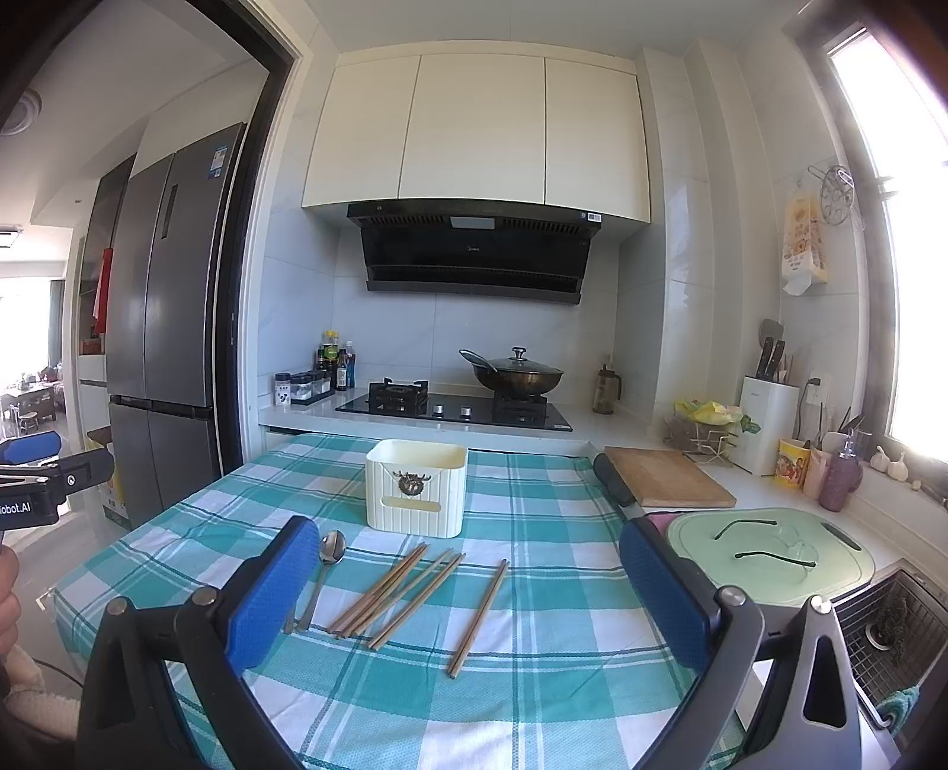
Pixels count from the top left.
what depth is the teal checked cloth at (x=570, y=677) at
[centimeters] 29.0
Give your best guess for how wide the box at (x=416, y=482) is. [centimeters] 15.7
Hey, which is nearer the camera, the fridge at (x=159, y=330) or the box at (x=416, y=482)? box
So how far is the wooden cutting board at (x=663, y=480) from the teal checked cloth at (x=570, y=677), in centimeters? 47.1
